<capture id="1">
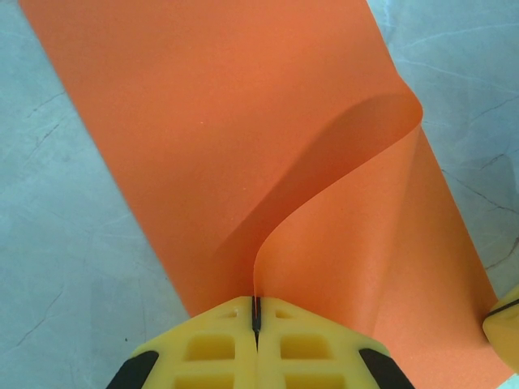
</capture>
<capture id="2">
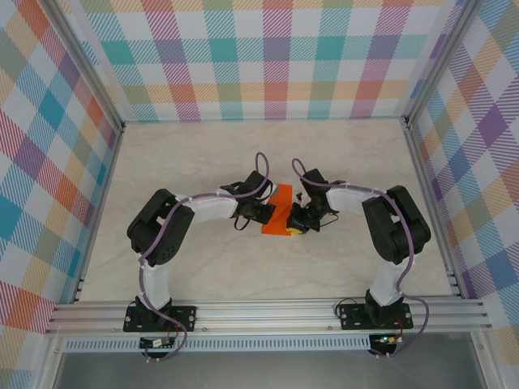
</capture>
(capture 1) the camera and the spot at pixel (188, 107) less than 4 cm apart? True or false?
false
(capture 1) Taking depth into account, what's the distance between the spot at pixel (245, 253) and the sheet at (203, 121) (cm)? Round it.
4
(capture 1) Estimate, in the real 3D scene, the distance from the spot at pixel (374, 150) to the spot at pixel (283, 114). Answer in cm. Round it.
3
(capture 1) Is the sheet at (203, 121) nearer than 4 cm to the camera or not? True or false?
false
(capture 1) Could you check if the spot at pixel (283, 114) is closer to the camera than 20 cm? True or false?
true
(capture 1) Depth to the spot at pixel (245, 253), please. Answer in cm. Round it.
9
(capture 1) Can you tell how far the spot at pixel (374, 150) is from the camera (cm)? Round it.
10
